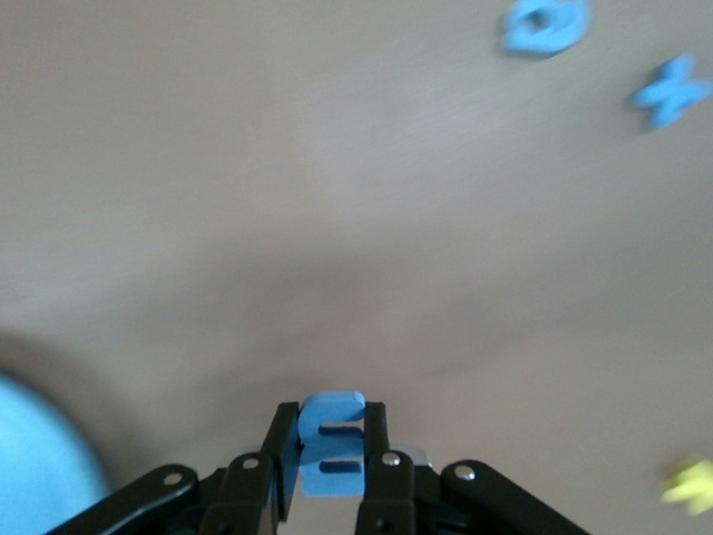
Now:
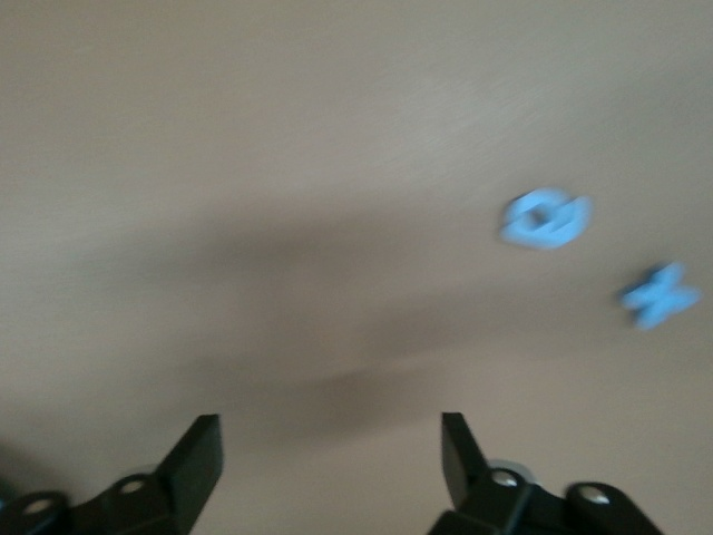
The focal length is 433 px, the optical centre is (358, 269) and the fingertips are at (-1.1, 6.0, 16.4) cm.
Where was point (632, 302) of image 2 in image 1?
[644, 102]
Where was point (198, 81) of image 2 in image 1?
out of view
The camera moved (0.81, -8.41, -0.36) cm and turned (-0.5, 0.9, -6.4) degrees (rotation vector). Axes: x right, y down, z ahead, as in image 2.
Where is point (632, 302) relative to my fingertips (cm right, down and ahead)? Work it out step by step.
In image 1: (644, 102)
Lens distortion: small
Corrected for the turn = (644, 102) rotated by (0.5, -0.9, 6.4) degrees = (652, 132)
Parallax in y = 132 - 302 = -170 px
Pixels from centre = 132 - 269 = -137 px
Depth = (focal length * move down - pixels from centre * move ahead) / parallax = (433 * (-8.41) - (-137) * (-0.36)) / (-170) = (-3641.53 - 49.32) / (-170) = -3690.85 / (-170) = 21.7 cm
Right of the camera ≈ 13.9 cm
Down from the camera ≈ 1.7 cm
Offset = (right, down, depth) - fingertips = (13.9, 1.7, 21.7) - (-1.1, 6.0, 16.4) = (15.0, -4.3, 5.3) cm
Between the fingers? no
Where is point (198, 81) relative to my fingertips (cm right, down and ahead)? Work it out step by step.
In image 1: out of view, so can't triangulate
Estimated depth ≈ 20.0 cm
Right of the camera ≈ -7.5 cm
Down from the camera ≈ -8.8 cm
Offset = (right, down, depth) - fingertips = (-7.5, -8.8, 20.0) - (-1.1, 6.0, 16.4) = (-6.4, -14.8, 3.6) cm
Between the fingers? no
